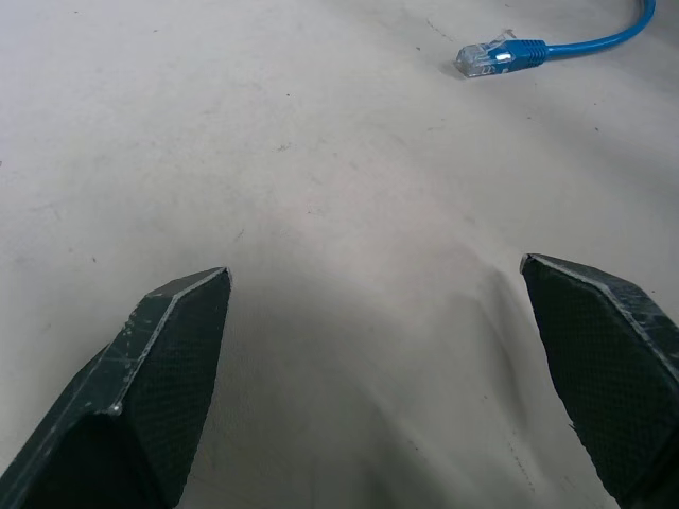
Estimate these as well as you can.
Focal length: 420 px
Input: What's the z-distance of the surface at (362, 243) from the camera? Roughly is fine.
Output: I'd estimate 12 centimeters.
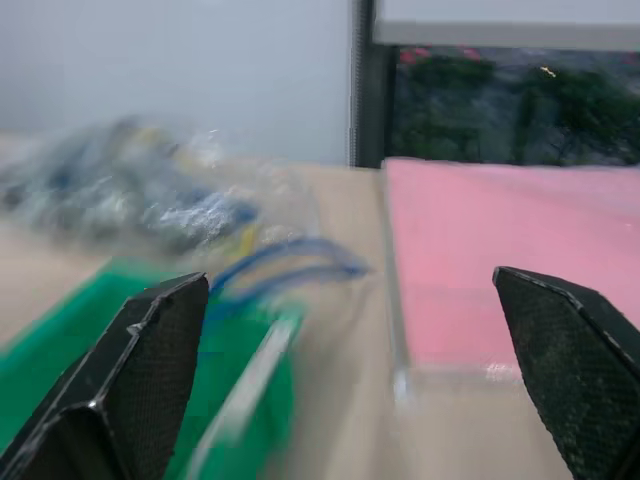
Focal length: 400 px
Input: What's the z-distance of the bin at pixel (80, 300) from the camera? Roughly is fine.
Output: I'd estimate 21 centimeters.
